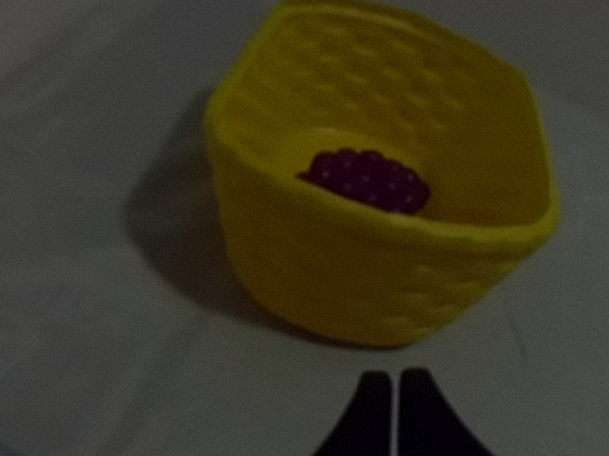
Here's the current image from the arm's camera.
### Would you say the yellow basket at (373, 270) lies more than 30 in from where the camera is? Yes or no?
No.

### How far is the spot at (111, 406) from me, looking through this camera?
Approximately 11.5 in.

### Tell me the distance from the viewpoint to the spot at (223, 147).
Approximately 10.8 in.

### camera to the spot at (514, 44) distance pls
Approximately 24.4 in.

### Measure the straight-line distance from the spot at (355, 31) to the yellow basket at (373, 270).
Approximately 8.8 in.

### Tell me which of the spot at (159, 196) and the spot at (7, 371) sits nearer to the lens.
The spot at (7, 371).

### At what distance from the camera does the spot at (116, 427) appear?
Approximately 11.2 in.

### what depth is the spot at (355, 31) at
Approximately 17.1 in.

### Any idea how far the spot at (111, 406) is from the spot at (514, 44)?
Approximately 21.7 in.

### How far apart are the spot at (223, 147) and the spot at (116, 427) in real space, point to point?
Approximately 5.9 in.

